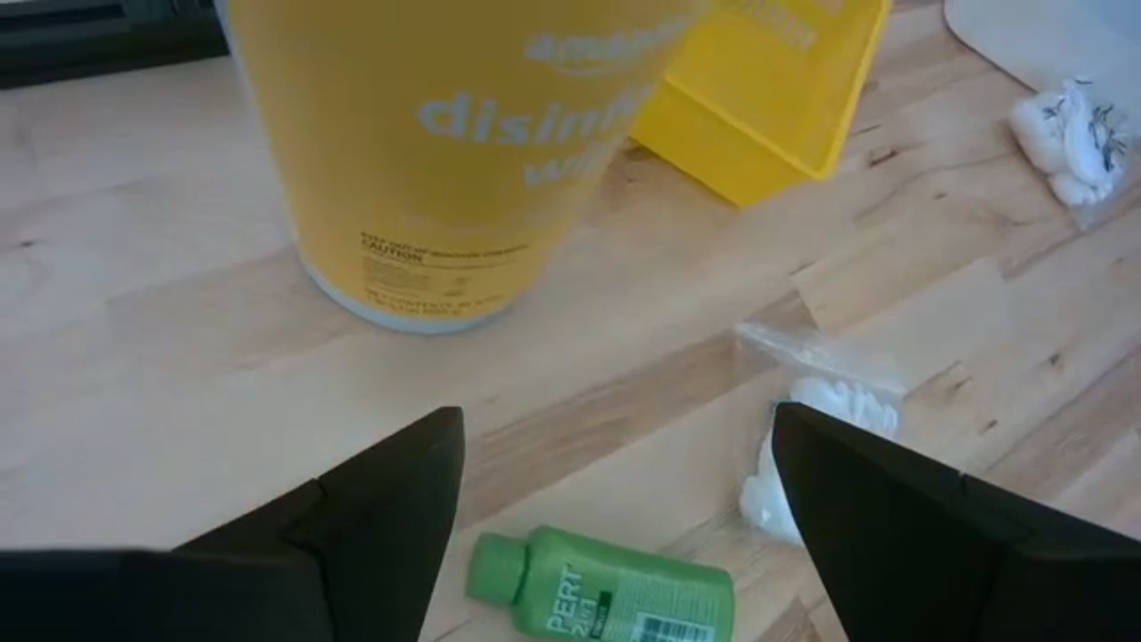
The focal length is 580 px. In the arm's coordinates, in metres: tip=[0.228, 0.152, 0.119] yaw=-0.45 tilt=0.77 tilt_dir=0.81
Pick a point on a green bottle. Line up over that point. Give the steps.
Green bottle: at (589, 589)
Where the gripper would land: (503, 494)
Offset right in the picture ≈ 0.027 m
Offset up in the picture ≈ -0.033 m
Picture right, in the arm's axes = (cos(yaw), sin(yaw)) = (cos(-0.45), sin(-0.45)) = (0.900, -0.435)
Picture up, in the arm's axes = (-sin(yaw), cos(yaw)) = (0.435, 0.900)
Move = offset right × picture right + offset up × picture up = 0.027 × (0.900, -0.435) + (-0.033) × (0.435, 0.900) = (0.010, -0.041) m
Goal = tip + move = (0.228, 0.152) + (0.010, -0.041) = (0.238, 0.111) m
Distance to move = √(0.010² + (-0.041)²) = 0.042 m
Lined up before the move (within 0.02 m)? 0.042 ≥ 0.02, so no
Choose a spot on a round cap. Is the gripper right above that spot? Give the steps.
Round cap: at (496, 569)
Where the gripper would land: (503, 494)
Offset right in the picture ≈ -0.006 m
Offset up in the picture ≈ -0.027 m
Picture right, in the arm's axes = (cos(yaw), sin(yaw)) = (cos(-0.45), sin(-0.45)) = (0.900, -0.435)
Picture up, in the arm's axes = (-sin(yaw), cos(yaw)) = (0.435, 0.900)
Move = offset right × picture right + offset up × picture up = -0.006 × (0.900, -0.435) + (-0.027) × (0.435, 0.900) = (-0.017, -0.022) m
Goal = tip + move = (0.228, 0.152) + (-0.017, -0.022) = (0.211, 0.130) m
Distance to move = √((-0.017)² + (-0.022)²) = 0.028 m
Lined up (within 0.02 m)? 0.028 ≥ 0.02, so no
